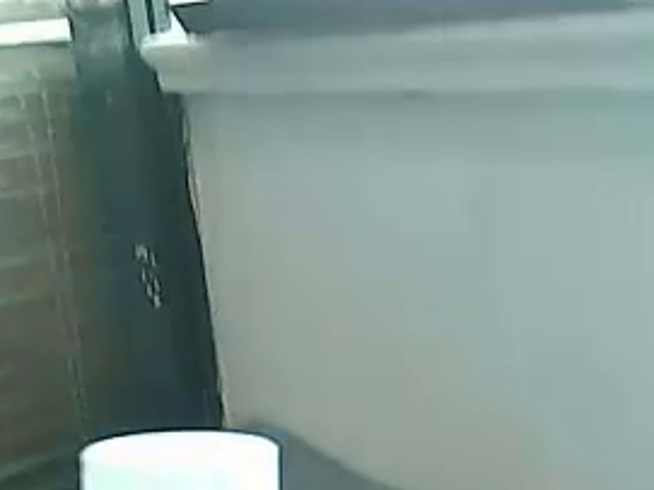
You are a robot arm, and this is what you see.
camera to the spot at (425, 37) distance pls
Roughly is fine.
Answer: 0.56 m
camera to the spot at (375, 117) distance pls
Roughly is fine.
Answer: 0.63 m
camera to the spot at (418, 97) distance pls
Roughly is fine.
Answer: 0.60 m
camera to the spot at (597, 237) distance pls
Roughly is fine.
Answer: 0.53 m
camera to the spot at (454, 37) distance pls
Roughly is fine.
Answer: 0.54 m
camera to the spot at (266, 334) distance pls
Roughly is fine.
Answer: 0.75 m
